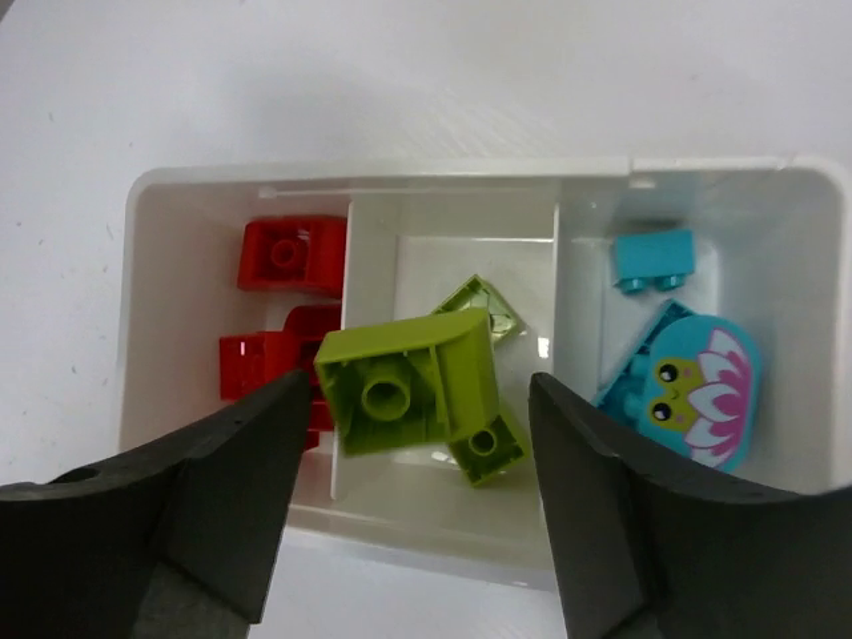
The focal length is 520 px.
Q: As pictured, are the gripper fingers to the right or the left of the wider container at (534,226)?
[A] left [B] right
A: A
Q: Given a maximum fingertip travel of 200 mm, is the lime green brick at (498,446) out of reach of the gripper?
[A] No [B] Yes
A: A
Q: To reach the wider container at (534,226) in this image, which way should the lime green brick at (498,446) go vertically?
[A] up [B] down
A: A
